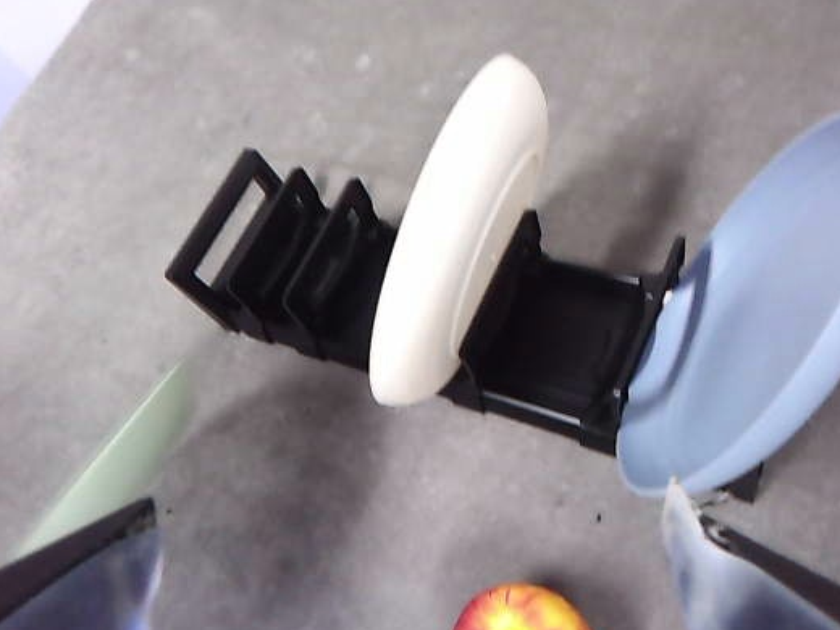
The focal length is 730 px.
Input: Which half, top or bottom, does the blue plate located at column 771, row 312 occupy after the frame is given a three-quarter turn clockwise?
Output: top
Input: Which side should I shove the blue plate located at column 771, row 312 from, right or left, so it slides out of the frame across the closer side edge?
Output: left
